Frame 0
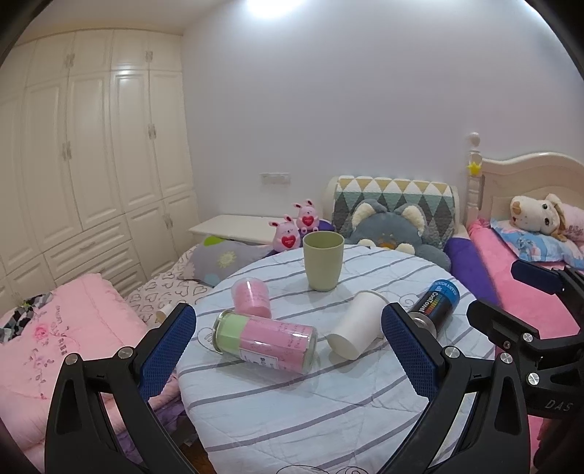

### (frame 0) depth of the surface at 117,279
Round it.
144 cm.

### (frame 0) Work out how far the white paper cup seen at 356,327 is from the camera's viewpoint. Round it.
27 cm.

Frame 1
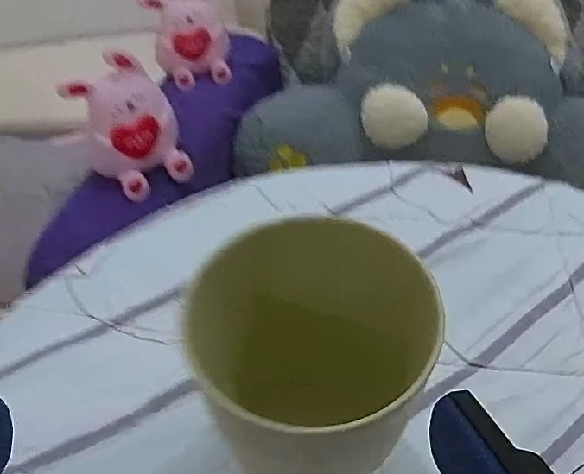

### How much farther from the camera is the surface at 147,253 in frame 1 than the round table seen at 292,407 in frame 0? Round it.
10 cm.

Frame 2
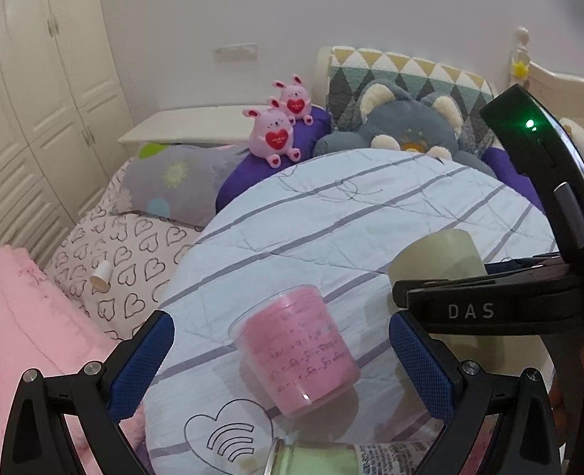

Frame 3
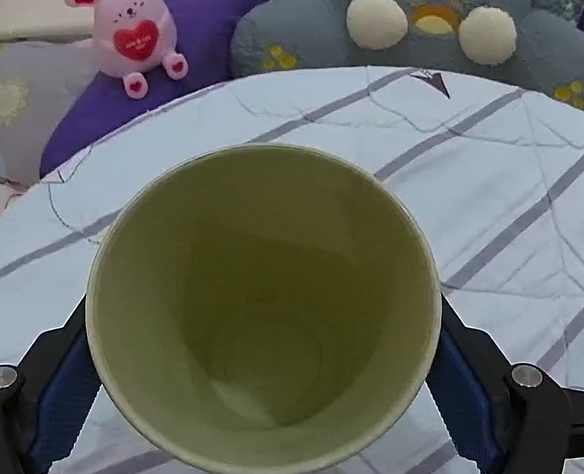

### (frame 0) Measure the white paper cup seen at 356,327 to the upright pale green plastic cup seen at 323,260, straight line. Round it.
16 cm.

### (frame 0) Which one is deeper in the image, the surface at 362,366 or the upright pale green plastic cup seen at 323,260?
The upright pale green plastic cup seen at 323,260.

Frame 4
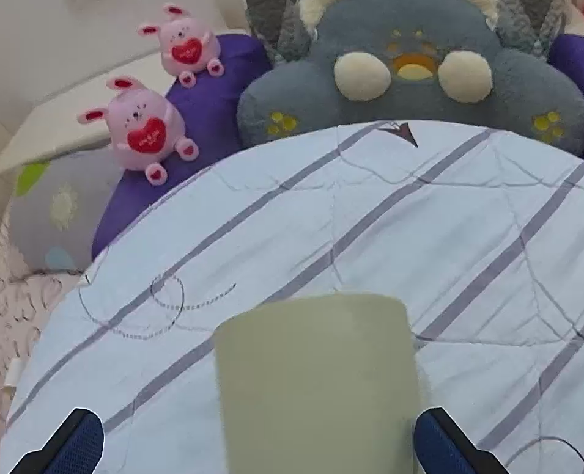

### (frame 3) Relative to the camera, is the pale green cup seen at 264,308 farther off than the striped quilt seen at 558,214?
No.

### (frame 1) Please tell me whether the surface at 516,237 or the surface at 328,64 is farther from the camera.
The surface at 328,64.

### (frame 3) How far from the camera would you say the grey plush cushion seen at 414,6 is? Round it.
60 cm.

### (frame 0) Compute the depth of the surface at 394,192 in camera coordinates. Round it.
106 cm.

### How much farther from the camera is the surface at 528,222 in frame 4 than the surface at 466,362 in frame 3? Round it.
10 cm.

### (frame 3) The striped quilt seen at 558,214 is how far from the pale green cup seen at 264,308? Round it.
17 cm.

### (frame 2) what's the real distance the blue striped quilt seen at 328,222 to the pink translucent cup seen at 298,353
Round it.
17 cm.

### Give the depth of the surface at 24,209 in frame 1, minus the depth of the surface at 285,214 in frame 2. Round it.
55 cm.

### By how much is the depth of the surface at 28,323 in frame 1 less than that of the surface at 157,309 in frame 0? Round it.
77 cm.

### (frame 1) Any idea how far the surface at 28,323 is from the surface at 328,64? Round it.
64 cm.

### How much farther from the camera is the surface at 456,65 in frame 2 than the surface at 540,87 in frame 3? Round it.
17 cm.

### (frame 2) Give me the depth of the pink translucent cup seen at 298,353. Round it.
13 cm.

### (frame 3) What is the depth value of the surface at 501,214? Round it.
22 cm.

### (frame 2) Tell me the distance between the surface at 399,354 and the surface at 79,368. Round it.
58 cm.

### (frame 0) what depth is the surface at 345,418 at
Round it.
19 cm.

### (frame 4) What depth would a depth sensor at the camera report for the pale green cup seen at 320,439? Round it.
10 cm.

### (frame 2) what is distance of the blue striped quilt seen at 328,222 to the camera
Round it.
28 cm.

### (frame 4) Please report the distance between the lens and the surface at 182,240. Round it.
25 cm.

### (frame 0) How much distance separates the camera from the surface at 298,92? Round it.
124 cm.

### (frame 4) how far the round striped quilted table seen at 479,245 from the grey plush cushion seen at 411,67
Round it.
50 cm.

